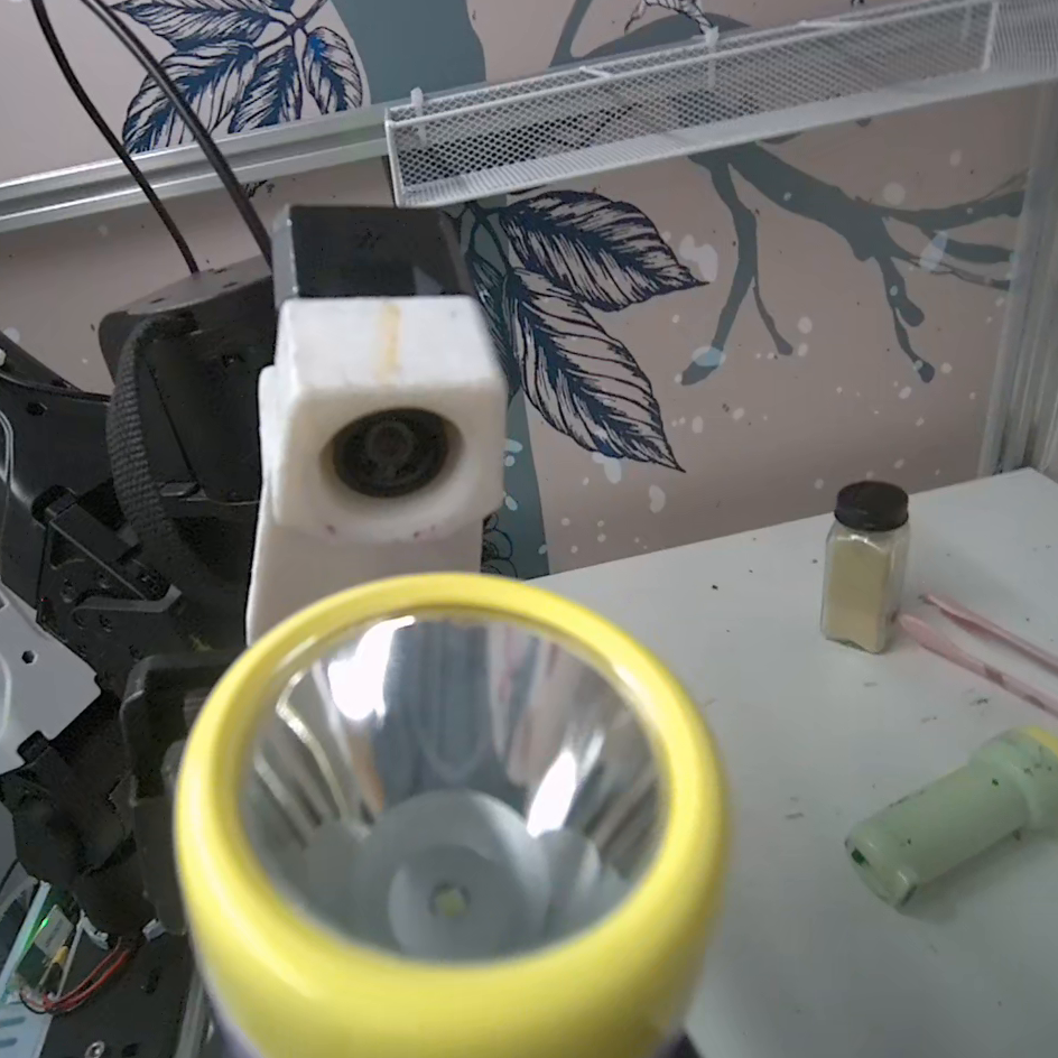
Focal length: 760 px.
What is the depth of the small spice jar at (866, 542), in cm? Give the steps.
Physical size ≈ 11.0 cm
Edges: (855, 646), (874, 481)
Apparent size = √((874 - 855)² + (646 - 481)²) = 166 px
Depth = focal length × physical size / apparent size = 760 × 11.0 / 166 = 50.4 cm
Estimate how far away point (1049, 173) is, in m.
0.611
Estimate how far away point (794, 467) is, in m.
0.732
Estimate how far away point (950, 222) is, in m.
0.637
